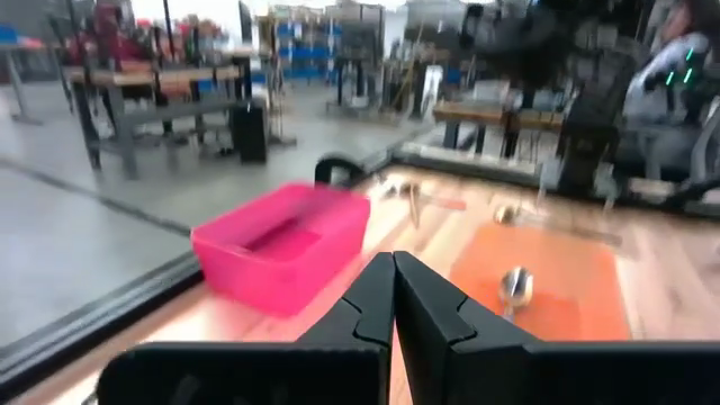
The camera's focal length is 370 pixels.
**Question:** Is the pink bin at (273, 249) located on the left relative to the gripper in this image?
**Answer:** yes

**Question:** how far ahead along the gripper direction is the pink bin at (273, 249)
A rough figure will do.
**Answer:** 32cm

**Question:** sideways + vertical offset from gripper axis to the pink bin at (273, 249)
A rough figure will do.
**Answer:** left: 12cm / down: 15cm

